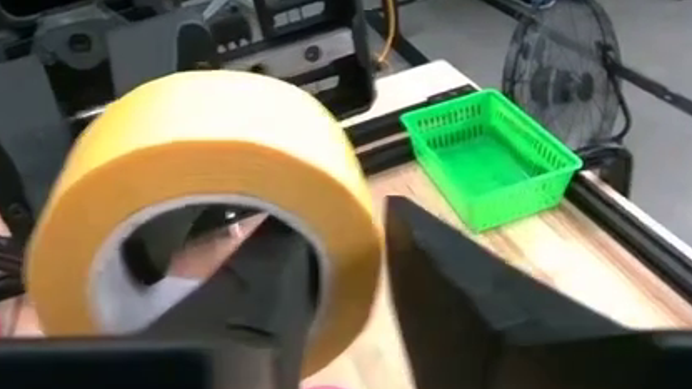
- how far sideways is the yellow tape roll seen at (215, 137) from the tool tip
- Something like 2.3 centimeters to the left.
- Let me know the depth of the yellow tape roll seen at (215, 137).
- 8.0 centimeters, roughly.
